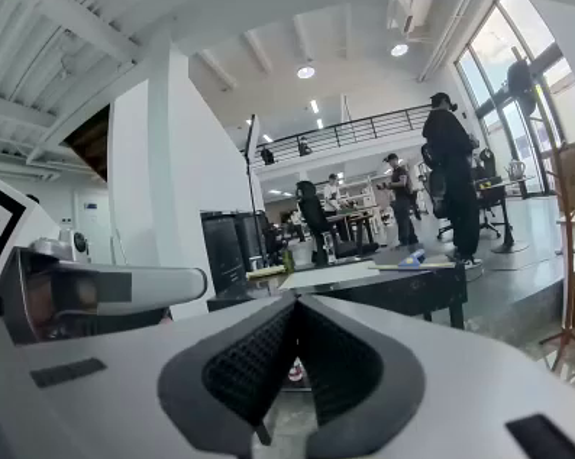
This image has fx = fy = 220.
Tell me the distance from the viewpoint to the spot at column 385, row 76. 5.80 m.
Depth of the spot at column 220, row 220 from the viewer? 2.10 m.
How far does the spot at column 287, row 7 lie from the point of view of this shot? 1.16 m.
